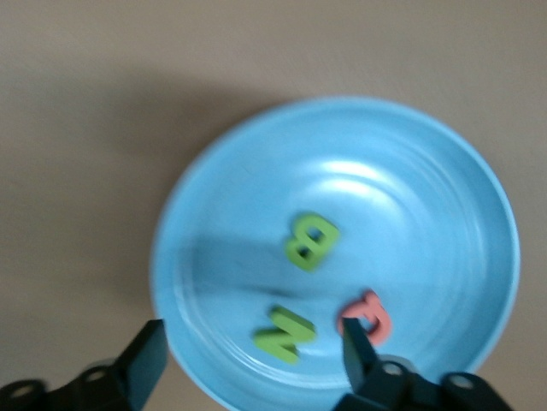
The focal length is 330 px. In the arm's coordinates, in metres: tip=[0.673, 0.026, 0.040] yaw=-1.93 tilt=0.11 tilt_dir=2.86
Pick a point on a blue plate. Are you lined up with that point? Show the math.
Blue plate: pixel (427, 154)
Going straight down, the gripper lands at: (256, 293)
Gap right in the picture: about 0.092 m
Gap up in the picture: about 0.082 m
Picture right, in the arm's axes = (cos(yaw), sin(yaw)) = (cos(-1.93), sin(-1.93)) = (-0.352, -0.936)
Picture up, in the arm's axes = (-sin(yaw), cos(yaw)) = (0.936, -0.352)
Move = gap right * picture right + gap up * picture up = 0.092 * (-0.352, -0.936) + 0.082 * (0.936, -0.352) = (0.044, -0.115) m
Target = tip + move = (0.673, 0.026) + (0.044, -0.115) = (0.717, -0.089) m
Distance to move = sqrt(0.044^2 + (-0.115)^2) = 0.123 m
Lined up (within 0.02 m)? 0.123 >= 0.02, so no
